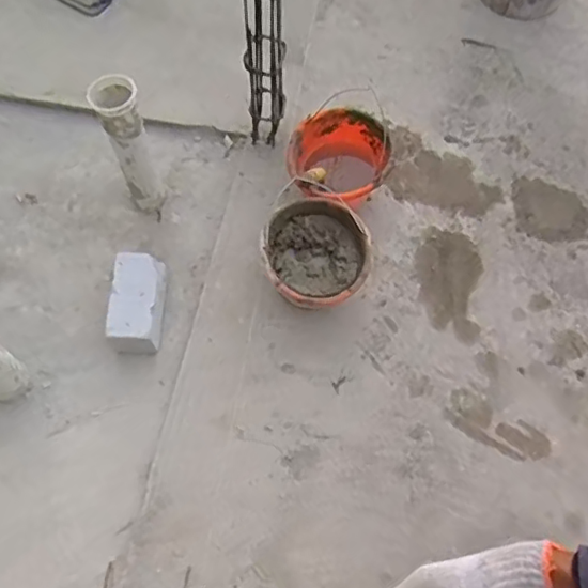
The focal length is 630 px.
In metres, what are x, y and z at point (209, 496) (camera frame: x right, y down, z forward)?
(-0.165, 0.395, 1.232)

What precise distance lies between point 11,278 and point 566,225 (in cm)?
128.9

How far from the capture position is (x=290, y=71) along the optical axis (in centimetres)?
163.1

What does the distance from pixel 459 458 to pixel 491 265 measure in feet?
1.448

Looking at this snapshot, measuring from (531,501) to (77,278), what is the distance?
1083 millimetres

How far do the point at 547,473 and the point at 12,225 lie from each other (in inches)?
51.15

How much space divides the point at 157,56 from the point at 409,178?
756 millimetres

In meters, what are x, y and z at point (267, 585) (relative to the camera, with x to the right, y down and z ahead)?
(-0.049, 0.545, 1.183)

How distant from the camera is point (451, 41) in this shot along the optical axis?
170.3 cm

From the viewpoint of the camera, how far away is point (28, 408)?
1308mm

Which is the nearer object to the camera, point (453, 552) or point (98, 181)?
point (453, 552)

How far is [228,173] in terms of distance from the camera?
155.1 cm

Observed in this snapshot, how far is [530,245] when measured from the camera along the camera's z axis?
4.784 ft

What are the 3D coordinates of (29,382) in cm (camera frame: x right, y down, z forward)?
(-55.5, 18.5, 133.0)

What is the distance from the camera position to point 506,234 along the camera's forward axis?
1464 millimetres

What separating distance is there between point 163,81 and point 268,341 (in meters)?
0.788

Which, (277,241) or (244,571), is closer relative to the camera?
(244,571)

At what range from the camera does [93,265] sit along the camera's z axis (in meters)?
1.460

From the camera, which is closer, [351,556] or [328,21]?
[351,556]

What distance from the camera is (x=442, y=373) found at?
1.334 meters

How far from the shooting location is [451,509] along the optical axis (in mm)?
1232

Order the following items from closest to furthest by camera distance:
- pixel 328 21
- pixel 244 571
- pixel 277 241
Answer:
pixel 244 571, pixel 277 241, pixel 328 21

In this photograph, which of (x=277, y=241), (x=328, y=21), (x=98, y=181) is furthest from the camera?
(x=328, y=21)
